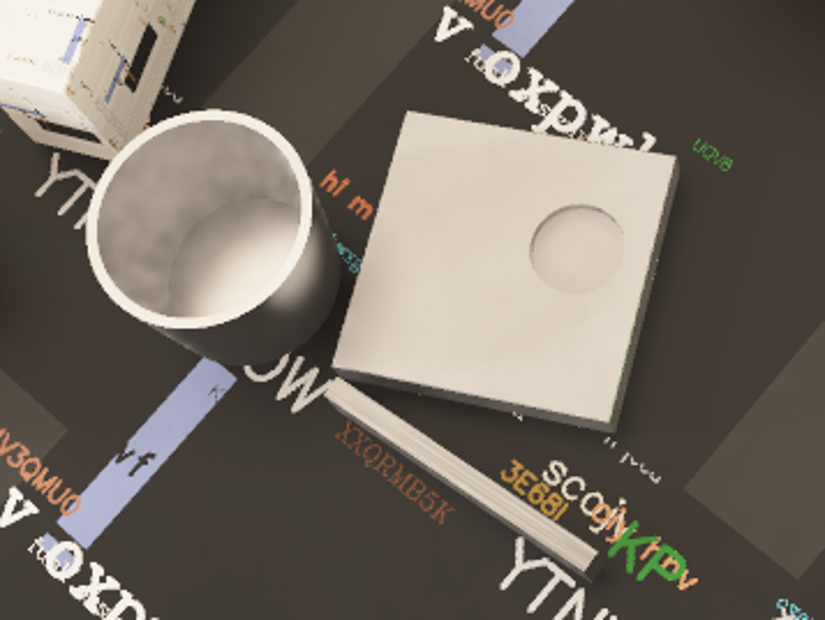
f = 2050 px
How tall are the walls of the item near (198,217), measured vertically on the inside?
6.0 cm

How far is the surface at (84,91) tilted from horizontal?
90°

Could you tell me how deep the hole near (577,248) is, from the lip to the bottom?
0.4 cm

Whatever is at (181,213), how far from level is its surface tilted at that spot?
84°

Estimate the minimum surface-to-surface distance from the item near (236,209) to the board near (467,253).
0.9 cm

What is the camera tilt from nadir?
23°

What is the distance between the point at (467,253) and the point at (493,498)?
9.5 cm

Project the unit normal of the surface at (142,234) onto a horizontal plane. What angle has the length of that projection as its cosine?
6°

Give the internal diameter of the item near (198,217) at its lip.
7.5 cm

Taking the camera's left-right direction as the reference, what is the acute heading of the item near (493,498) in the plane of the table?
37°

